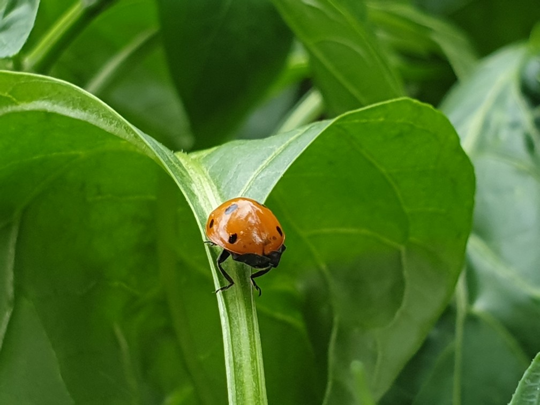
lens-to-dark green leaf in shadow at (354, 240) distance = 2.8 in
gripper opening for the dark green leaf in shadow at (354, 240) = 0.9 in
